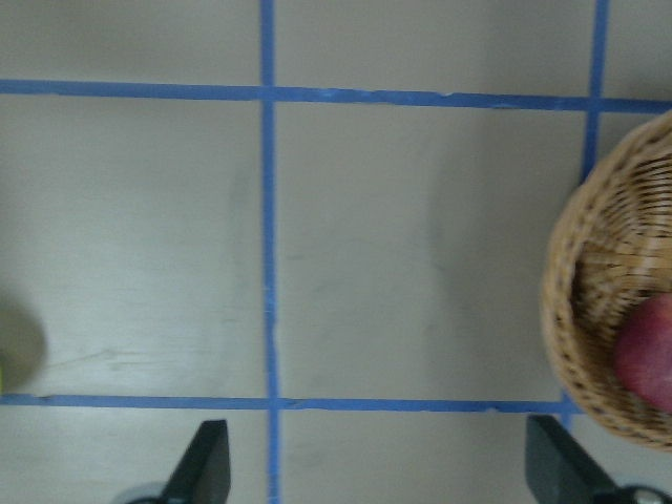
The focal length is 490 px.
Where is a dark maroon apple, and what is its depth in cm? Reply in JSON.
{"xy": [643, 352], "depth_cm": 32.3}
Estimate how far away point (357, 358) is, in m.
0.384
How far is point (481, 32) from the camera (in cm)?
34.1
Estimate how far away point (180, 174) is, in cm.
35.4
